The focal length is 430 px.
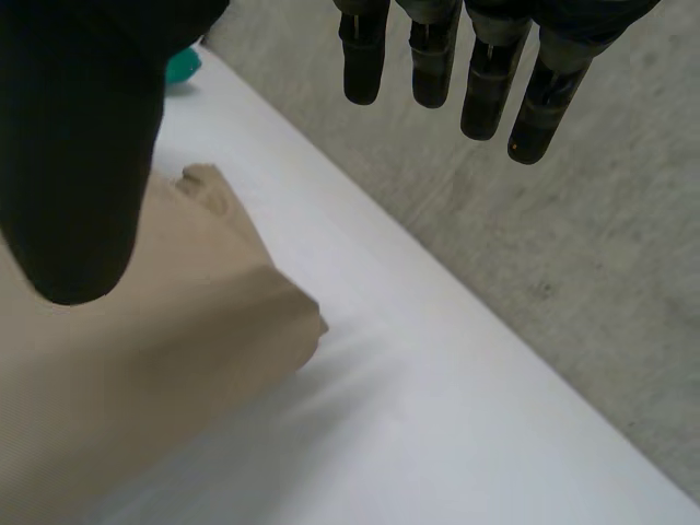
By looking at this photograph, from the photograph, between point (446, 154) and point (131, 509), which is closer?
point (131, 509)

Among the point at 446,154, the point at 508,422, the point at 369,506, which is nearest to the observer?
the point at 369,506

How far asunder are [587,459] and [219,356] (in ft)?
1.344

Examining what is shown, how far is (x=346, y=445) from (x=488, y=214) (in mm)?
438

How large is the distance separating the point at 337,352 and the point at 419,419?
0.077 m

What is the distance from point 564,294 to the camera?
56.3 centimetres

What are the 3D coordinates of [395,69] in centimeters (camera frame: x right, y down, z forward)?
(7.5, -29.0, 65.7)

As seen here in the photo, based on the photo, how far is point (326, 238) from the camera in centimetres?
46.7

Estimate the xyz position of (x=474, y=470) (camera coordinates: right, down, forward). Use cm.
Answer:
(9.1, 15.2, 30.6)

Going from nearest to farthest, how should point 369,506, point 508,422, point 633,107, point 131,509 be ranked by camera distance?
point 131,509
point 369,506
point 508,422
point 633,107

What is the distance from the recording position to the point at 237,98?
0.688 metres

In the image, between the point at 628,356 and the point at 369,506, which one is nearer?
the point at 369,506

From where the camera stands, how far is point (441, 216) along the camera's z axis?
2.106 ft

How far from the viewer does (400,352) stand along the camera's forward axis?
373 millimetres

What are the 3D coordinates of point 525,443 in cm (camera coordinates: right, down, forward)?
(15.9, 16.3, 37.9)

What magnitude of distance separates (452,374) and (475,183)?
0.314m

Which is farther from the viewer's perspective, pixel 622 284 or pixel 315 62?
pixel 315 62

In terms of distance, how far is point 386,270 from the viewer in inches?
19.50

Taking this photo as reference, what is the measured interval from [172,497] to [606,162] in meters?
0.567

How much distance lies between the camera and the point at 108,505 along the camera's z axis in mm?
165

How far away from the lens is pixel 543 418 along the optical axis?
440 millimetres

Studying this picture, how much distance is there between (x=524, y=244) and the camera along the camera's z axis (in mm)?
584

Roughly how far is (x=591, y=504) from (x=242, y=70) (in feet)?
2.737
